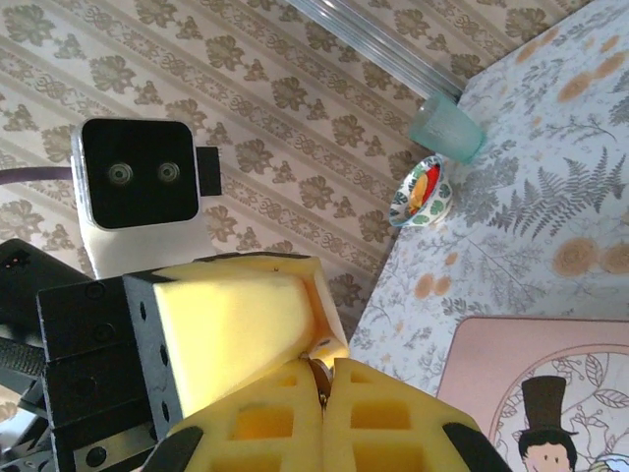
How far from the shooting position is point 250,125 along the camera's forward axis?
2.319 ft

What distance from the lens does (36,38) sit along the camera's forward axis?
2.023 ft

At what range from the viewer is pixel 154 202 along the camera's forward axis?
15.3 cm

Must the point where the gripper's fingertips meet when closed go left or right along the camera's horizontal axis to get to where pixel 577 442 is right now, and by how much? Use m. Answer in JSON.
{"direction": "right", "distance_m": 0.128}

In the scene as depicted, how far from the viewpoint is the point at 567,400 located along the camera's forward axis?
20.2 cm

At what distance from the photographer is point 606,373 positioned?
192 mm

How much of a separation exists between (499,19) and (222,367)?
0.718 metres

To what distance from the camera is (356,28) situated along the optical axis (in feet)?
2.432

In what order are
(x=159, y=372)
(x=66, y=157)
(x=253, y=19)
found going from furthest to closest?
(x=253, y=19) → (x=66, y=157) → (x=159, y=372)

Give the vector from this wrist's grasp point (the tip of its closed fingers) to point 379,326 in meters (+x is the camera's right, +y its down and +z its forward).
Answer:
(0.095, 0.105, 0.499)

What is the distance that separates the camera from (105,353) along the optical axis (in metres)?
0.130

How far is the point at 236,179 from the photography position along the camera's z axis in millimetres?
697

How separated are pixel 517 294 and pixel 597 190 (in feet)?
0.400

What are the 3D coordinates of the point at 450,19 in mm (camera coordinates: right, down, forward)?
(230, -373, 655)

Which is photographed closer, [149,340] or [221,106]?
[149,340]

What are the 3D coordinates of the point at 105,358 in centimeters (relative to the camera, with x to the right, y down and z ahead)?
(-7.2, 4.2, 13.0)

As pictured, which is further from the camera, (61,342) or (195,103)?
(195,103)

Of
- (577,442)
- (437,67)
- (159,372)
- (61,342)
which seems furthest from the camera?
(437,67)

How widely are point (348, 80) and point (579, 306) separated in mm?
602

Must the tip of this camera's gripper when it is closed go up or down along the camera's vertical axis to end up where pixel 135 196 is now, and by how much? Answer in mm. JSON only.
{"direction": "up", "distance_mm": 51}

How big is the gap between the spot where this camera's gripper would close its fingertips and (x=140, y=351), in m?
0.061

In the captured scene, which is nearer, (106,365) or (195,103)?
(106,365)

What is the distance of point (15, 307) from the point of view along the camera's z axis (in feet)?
0.582

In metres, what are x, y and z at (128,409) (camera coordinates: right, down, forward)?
(-0.067, 0.061, 0.134)

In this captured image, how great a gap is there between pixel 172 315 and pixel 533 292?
367 mm

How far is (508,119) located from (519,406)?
0.451 metres

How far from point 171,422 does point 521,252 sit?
39.8 cm
